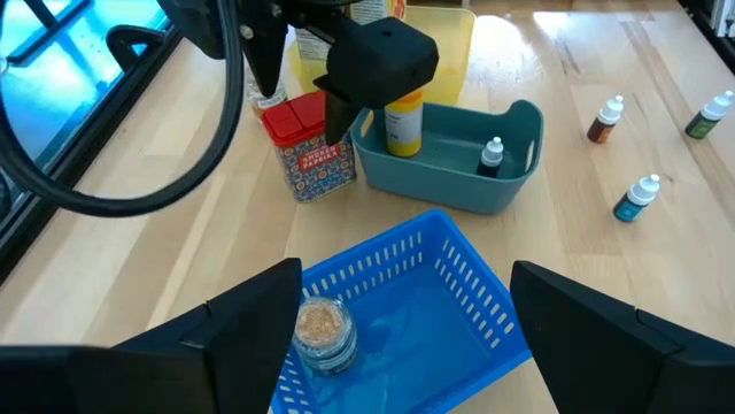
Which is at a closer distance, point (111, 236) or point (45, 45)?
point (111, 236)

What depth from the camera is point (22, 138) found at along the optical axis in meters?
1.733

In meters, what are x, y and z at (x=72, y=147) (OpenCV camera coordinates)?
(-0.317, -0.067, 0.392)

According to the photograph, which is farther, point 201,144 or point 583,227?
point 201,144

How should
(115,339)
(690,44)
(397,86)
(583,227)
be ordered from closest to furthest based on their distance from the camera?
(397,86) → (115,339) → (583,227) → (690,44)

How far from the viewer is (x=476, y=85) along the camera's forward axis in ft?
1.438

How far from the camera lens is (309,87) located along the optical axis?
407 mm

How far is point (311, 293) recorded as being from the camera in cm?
25.4

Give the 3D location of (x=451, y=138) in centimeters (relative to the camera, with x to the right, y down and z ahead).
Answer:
(8.3, -7.4, 38.0)

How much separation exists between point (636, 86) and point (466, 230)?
0.289 metres

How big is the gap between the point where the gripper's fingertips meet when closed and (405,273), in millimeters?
191

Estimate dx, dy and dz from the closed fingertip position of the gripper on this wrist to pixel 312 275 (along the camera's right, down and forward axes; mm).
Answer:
(-48, 23, 135)

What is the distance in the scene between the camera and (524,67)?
0.455m

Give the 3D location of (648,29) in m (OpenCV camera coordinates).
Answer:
(0.368, -0.240, 0.488)

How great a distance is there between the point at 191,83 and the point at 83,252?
248 mm

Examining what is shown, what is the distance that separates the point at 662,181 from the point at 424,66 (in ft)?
0.919

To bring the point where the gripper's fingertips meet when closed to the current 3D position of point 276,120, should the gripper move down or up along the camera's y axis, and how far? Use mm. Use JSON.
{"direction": "up", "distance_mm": 92}

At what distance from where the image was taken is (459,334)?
0.269 meters

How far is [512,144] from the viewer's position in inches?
13.80

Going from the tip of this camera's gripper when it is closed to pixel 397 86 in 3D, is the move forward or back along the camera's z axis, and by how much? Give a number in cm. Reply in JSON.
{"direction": "forward", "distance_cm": 9.2}

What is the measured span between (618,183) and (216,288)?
1.216 feet

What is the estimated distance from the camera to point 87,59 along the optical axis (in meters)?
2.121

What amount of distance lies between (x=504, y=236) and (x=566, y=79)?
0.792 ft

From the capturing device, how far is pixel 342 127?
267 millimetres

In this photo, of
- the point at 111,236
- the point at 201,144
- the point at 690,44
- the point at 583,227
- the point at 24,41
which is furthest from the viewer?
the point at 24,41

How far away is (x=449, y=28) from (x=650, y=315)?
0.424m
